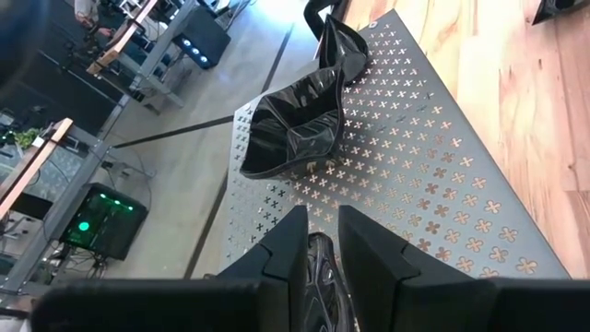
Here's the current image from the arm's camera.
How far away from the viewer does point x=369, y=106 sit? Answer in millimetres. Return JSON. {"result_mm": 247}
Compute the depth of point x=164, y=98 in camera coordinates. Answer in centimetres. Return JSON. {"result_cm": 378.0}
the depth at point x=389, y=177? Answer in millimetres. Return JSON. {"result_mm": 201}
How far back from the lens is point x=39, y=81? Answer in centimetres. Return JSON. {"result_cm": 310.9}
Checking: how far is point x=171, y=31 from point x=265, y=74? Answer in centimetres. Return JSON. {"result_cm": 153.9}
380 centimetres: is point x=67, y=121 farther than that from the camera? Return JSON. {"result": false}
